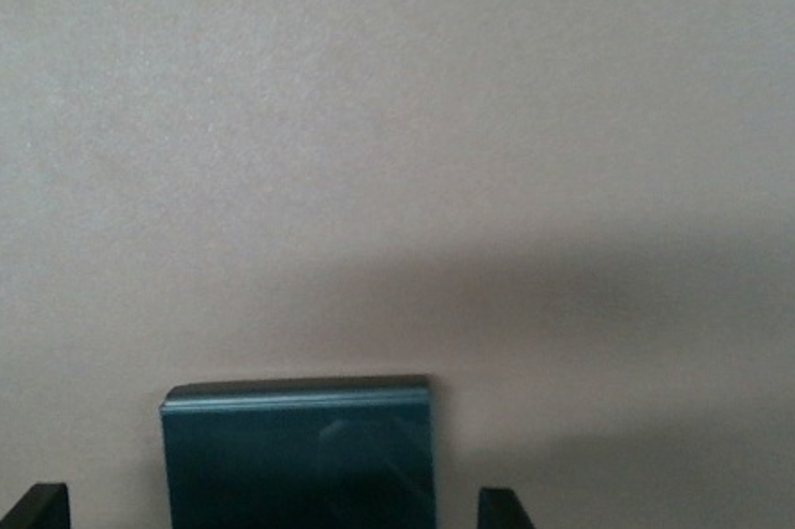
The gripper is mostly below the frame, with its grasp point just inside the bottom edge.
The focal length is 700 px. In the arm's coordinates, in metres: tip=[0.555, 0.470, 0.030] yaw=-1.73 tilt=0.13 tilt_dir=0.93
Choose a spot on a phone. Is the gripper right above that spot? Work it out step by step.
Phone: pixel (304, 526)
Where the gripper would land: (290, 478)
Error right in the picture ≈ 0.004 m
Error up in the picture ≈ -0.013 m
Picture right, in the arm's axes = (cos(yaw), sin(yaw)) = (cos(-1.73), sin(-1.73)) = (-0.159, -0.987)
Picture up, in the arm's axes = (-sin(yaw), cos(yaw)) = (0.987, -0.159)
Move = error right · picture right + error up · picture up = 0.004 · (-0.159, -0.987) + (-0.013) · (0.987, -0.159) = (-0.013, -0.002) m
Target = tip + move = (0.555, 0.470) + (-0.013, -0.002) = (0.542, 0.468) m
Distance to move = √((-0.013)² + (-0.002)²) = 0.013 m
Lined up (within 0.02 m)? 0.013 < 0.02, so yes
